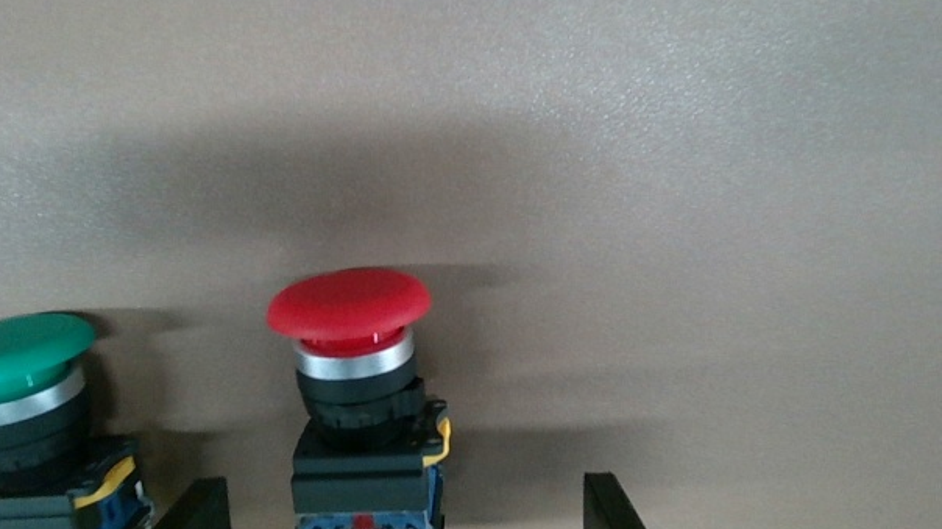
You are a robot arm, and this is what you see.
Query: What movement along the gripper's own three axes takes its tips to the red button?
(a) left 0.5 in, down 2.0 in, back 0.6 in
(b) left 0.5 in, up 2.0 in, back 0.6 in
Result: b
